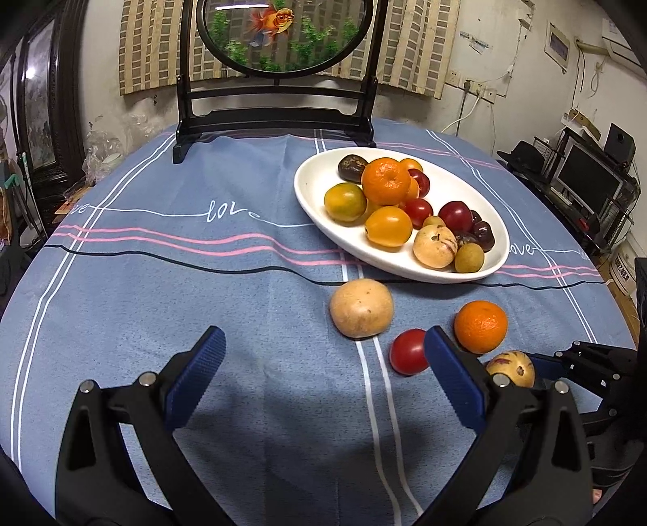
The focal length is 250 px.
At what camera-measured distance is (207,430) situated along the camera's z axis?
4.06 inches

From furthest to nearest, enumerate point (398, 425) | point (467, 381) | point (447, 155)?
point (447, 155) > point (398, 425) > point (467, 381)

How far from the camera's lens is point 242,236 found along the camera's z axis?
0.694ft

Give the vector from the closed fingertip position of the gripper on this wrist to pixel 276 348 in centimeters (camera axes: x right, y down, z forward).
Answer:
(-3.1, 2.6, 2.5)

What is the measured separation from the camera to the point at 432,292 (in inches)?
7.98

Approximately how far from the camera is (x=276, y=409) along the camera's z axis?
0.397 ft

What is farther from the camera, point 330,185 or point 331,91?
point 331,91

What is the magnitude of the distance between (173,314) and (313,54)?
1.446 feet

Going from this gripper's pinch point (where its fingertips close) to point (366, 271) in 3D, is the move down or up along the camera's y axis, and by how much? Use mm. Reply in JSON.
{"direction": "up", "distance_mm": 22}

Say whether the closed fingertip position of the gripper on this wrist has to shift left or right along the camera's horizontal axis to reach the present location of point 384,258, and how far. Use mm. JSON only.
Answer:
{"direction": "right", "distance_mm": 44}

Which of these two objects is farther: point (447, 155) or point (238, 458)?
point (447, 155)

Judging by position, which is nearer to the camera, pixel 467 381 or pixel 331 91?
pixel 467 381

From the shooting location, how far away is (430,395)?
0.452 ft

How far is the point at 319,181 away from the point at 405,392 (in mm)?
240

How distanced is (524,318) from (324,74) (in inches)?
41.91

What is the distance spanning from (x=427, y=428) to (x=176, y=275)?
8.51 inches

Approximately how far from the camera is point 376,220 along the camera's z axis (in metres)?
0.21

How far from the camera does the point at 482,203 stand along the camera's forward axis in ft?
0.93

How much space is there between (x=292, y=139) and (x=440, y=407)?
0.45 metres

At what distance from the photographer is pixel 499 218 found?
0.25 meters

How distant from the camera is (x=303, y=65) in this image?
1.116ft

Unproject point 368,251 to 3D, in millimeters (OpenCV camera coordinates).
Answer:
(33, -3, 178)

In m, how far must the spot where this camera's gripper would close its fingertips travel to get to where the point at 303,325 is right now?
0.04

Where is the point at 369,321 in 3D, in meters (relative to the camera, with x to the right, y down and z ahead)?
(0.030, 0.042, 0.154)

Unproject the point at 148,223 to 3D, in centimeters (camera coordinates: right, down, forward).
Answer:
(-18.5, -3.4, 21.4)

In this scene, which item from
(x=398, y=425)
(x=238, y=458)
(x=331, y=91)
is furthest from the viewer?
(x=331, y=91)

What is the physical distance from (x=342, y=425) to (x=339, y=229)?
0.17m
